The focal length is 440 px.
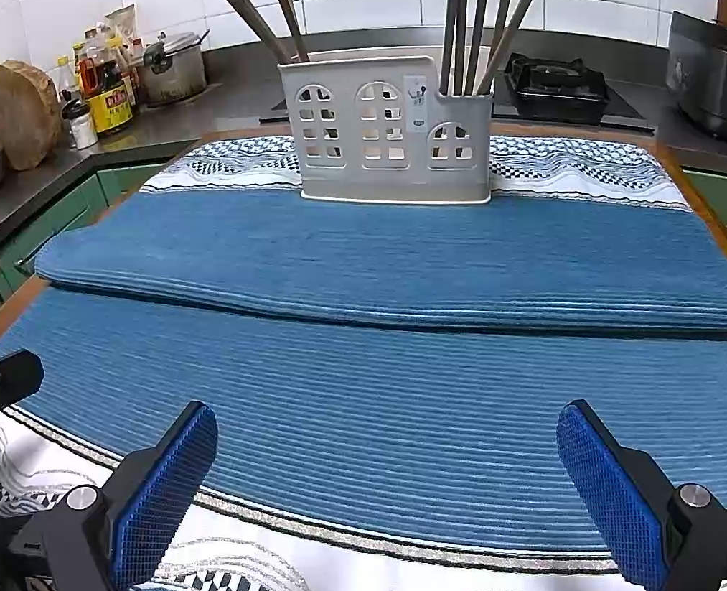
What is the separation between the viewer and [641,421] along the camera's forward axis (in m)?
0.210

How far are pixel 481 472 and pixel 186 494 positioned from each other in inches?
6.35

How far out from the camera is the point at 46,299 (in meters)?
0.376

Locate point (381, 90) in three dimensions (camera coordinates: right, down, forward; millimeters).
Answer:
(14, -174, 348)

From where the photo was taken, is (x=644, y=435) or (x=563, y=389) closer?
(x=644, y=435)

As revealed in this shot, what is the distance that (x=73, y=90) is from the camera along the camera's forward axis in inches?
34.56

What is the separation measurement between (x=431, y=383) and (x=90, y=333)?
28.4cm

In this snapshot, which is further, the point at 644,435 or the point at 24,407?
the point at 24,407

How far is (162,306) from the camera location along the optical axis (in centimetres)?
34.5

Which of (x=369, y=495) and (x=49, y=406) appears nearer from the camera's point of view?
(x=369, y=495)

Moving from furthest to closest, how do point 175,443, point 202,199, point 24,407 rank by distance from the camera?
point 202,199, point 24,407, point 175,443

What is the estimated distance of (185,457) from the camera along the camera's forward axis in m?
0.091

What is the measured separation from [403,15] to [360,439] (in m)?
1.126

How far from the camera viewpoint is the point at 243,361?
0.946ft

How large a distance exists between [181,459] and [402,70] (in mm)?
338

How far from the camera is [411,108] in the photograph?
354 mm

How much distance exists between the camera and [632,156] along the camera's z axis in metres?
0.458

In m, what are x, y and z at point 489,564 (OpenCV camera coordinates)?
(0.056, 0.123, 0.169)

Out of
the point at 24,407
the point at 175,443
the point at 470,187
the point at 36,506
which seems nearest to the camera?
the point at 175,443

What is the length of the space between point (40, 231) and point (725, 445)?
1078 millimetres

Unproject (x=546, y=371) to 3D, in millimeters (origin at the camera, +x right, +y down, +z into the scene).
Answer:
(111, 47, 251)

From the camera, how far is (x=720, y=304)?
238 mm

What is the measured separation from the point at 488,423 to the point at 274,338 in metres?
0.154
